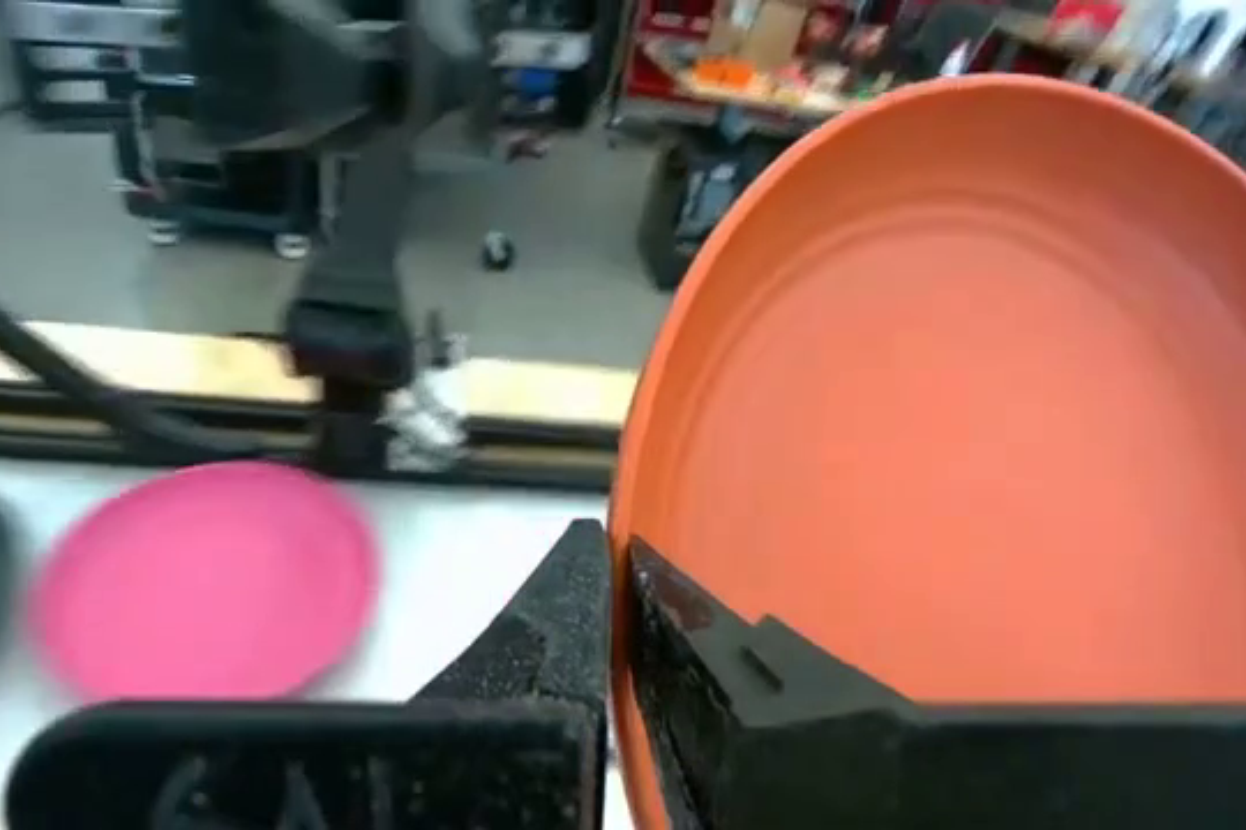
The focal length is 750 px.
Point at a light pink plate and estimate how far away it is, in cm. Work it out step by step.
Position in the image: (206, 591)
Endpoints: (37, 582), (374, 578)
Apparent size = sqrt((374 - 37)^2 + (582 - 578)^2) = 337 px
Real size ≈ 18.6 cm
Depth = focal length * real size / apparent size = 750 * 18.6 / 337 = 41.4 cm
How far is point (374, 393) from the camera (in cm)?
51.3
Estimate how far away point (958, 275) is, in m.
0.156
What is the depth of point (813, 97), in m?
2.424
